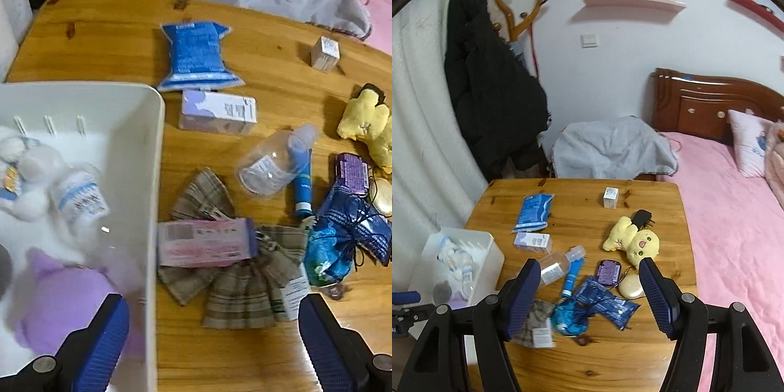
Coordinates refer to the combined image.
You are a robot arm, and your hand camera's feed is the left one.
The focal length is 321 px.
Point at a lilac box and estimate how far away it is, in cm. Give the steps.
Location: (217, 108)
Edge pixels: (181, 109), (257, 116)
Size in the image = sqrt((257 - 181)^2 + (116 - 109)^2) = 76 px
True size: about 8.3 cm
Depth = focal length * true size / size in the image = 321 * 8.3 / 76 = 35.1 cm
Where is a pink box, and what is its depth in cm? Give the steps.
Location: (205, 241)
Edge pixels: (206, 220), (208, 266)
Size in the image = sqrt((208 - 206)^2 + (266 - 220)^2) = 46 px
True size: about 4.3 cm
Depth = focal length * true size / size in the image = 321 * 4.3 / 46 = 30.0 cm
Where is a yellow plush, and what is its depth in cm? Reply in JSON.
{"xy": [376, 126], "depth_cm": 36.5}
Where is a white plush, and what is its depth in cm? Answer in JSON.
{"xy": [0, 165], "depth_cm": 24.9}
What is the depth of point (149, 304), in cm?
21.4
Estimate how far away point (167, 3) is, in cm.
40.7
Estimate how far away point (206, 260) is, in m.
0.289
